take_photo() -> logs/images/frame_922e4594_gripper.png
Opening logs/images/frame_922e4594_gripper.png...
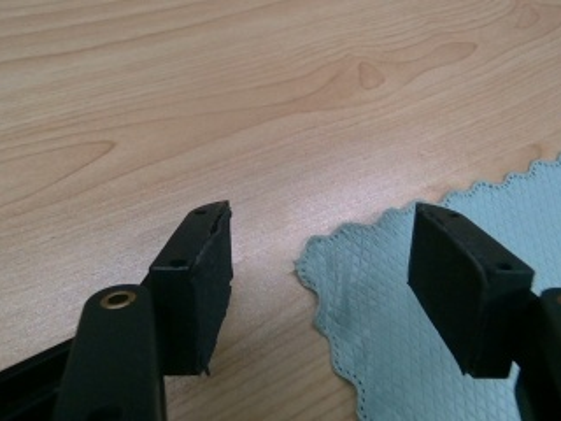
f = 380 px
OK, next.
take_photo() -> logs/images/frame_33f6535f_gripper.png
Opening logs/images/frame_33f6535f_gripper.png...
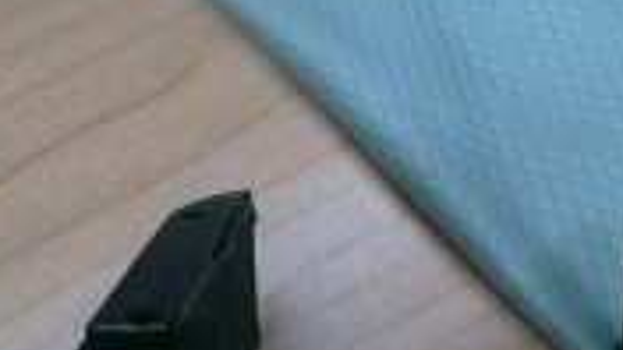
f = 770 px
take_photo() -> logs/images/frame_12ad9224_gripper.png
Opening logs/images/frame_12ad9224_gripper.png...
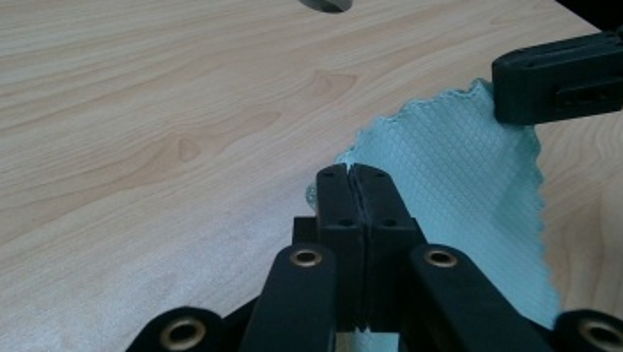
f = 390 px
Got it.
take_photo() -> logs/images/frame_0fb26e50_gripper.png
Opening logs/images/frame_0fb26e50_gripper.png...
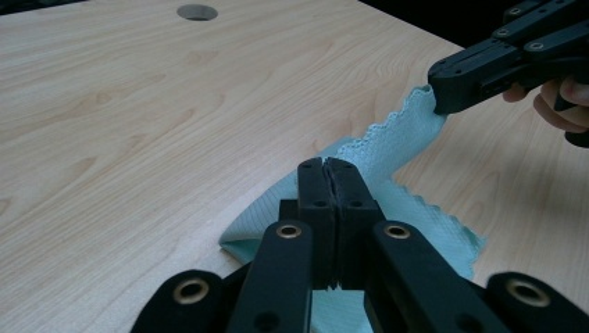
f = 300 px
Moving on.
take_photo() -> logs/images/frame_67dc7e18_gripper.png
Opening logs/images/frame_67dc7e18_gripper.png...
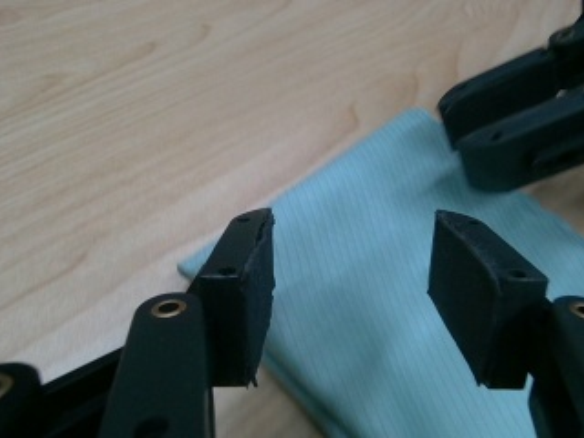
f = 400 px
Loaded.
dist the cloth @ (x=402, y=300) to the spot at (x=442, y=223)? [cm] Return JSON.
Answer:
{"value_cm": 3.9}
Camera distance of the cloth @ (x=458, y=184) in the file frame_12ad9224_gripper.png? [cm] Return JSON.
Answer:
{"value_cm": 13.5}
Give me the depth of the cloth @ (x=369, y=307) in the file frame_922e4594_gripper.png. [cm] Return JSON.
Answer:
{"value_cm": 11.7}
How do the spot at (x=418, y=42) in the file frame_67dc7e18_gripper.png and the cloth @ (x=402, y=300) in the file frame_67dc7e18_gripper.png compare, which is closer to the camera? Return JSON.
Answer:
{"value": "cloth @ (x=402, y=300) in the file frame_67dc7e18_gripper.png"}
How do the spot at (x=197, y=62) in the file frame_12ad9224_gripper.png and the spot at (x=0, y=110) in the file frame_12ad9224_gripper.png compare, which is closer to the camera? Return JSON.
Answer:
{"value": "spot at (x=0, y=110) in the file frame_12ad9224_gripper.png"}
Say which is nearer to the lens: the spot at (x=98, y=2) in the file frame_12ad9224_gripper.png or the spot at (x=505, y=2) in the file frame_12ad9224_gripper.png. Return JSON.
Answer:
{"value": "spot at (x=98, y=2) in the file frame_12ad9224_gripper.png"}
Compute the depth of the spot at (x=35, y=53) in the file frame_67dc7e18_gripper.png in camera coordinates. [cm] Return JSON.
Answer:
{"value_cm": 19.4}
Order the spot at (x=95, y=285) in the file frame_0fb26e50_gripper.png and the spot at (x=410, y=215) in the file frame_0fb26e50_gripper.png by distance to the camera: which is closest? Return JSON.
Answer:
{"value": "spot at (x=95, y=285) in the file frame_0fb26e50_gripper.png"}
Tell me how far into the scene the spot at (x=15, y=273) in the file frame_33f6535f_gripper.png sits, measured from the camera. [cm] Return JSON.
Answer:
{"value_cm": 11.6}
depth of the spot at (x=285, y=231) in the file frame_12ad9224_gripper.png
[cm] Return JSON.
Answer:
{"value_cm": 18.5}
